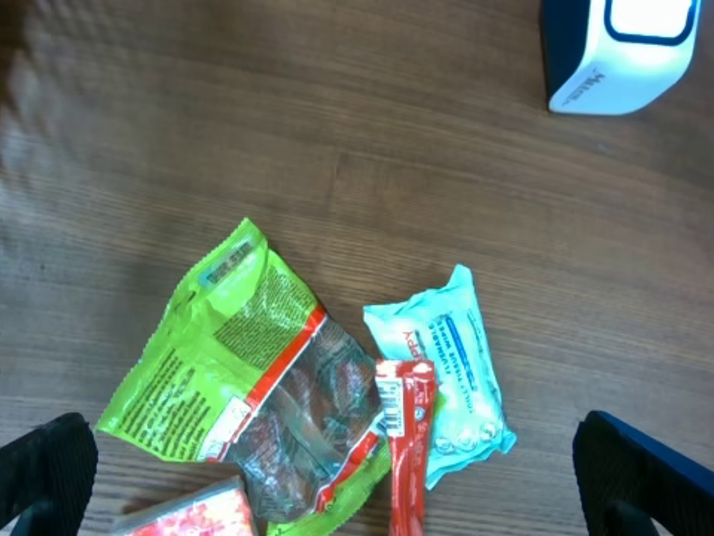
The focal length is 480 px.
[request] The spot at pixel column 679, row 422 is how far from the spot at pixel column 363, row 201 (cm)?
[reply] 29.5
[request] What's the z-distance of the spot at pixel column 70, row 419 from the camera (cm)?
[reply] 8.7
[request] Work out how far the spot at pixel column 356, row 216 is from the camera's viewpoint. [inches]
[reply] 13.2
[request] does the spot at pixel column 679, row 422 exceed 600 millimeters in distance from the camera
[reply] no
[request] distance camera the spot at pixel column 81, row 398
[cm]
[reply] 27.7
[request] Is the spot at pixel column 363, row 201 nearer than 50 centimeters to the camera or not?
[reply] yes
